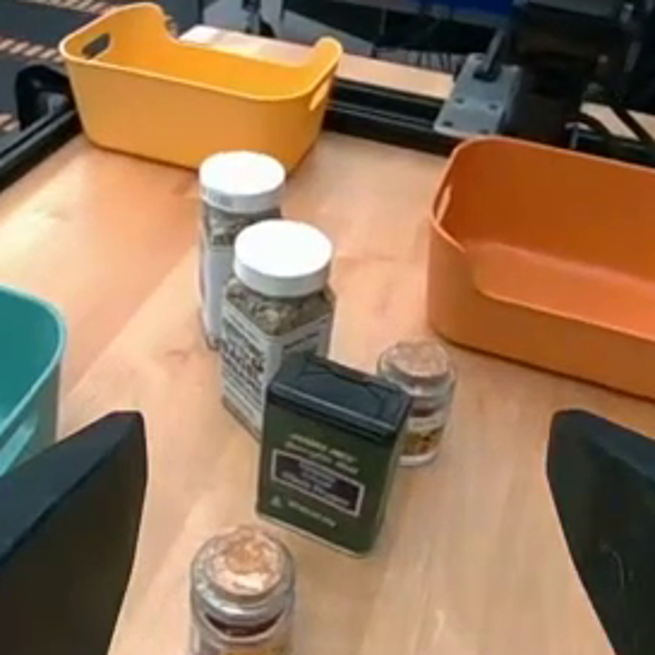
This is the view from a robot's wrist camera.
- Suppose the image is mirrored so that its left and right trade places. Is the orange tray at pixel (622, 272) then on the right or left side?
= left
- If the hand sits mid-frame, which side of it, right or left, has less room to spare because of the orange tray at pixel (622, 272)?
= right
